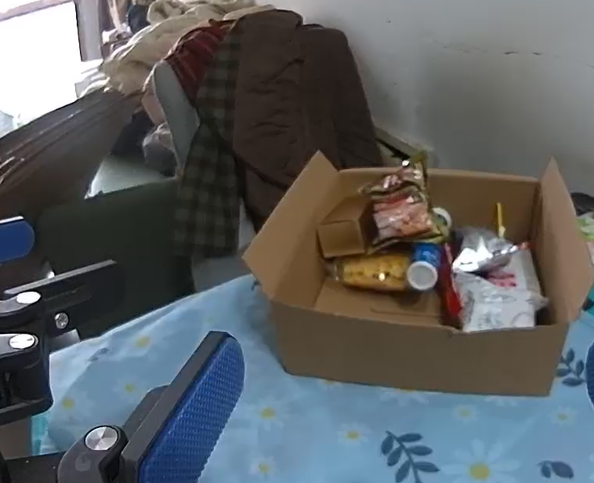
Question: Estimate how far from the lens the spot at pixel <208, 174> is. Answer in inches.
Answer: I'd say 37.1 inches.

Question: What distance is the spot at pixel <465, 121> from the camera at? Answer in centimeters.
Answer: Depth: 92.3 centimeters.

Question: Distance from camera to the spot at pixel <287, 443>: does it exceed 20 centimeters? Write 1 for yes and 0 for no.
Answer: 1

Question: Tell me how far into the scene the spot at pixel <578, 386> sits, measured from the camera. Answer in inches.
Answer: It's about 13.7 inches away.

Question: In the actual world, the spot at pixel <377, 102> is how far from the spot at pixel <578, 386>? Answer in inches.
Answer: Around 40.7 inches.

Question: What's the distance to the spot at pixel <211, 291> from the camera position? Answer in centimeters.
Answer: Somewhere near 51.1 centimeters.

